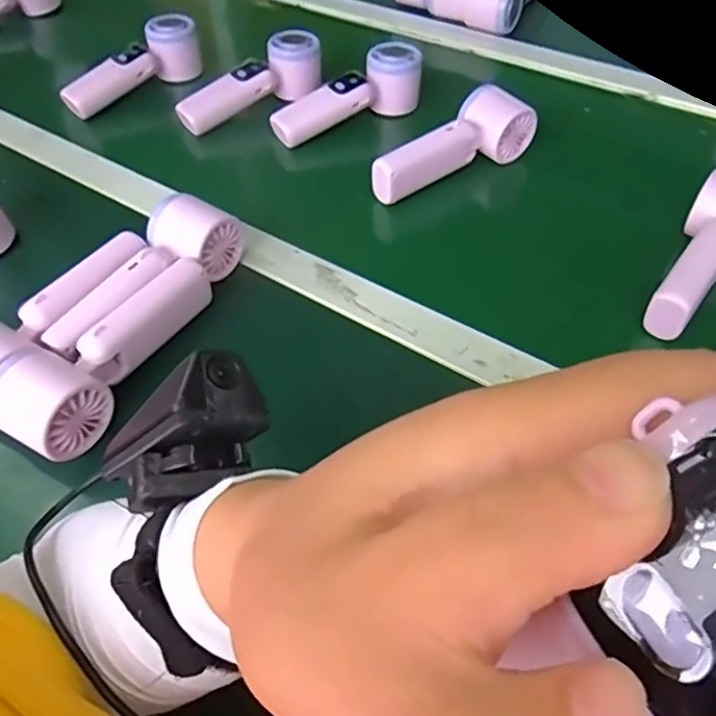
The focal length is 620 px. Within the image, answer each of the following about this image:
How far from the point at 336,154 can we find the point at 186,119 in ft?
0.519

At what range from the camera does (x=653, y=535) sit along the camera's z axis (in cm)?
8.1

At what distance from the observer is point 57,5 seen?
0.846 metres

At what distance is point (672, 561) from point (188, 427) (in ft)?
0.470

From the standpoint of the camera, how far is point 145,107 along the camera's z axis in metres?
0.748

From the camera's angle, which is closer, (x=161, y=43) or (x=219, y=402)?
(x=219, y=402)

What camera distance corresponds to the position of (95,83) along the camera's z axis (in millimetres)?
668

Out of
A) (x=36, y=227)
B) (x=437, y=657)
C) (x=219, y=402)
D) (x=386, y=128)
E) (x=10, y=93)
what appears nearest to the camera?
(x=437, y=657)

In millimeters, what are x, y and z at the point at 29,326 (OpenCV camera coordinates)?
(-225, -22, 423)

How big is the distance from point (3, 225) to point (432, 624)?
1.820 feet

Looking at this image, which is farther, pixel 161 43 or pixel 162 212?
pixel 161 43

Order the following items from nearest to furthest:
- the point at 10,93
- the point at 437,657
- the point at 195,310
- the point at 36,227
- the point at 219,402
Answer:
the point at 437,657 < the point at 219,402 < the point at 195,310 < the point at 36,227 < the point at 10,93

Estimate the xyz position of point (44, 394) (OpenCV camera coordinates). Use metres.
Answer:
(-0.199, 0.023, 0.392)

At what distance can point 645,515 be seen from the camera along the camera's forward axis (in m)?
0.080

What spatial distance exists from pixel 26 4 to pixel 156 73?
0.293 meters

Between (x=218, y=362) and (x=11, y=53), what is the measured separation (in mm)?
890

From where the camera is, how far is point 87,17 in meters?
1.101

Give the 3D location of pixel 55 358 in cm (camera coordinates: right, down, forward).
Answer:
(-19.5, 0.0, 39.8)

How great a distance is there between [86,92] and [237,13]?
41.1cm

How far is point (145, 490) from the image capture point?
7.51 inches

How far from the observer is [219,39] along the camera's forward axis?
981 mm

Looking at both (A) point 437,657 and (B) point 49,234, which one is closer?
(A) point 437,657

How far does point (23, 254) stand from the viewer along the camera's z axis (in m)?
0.542
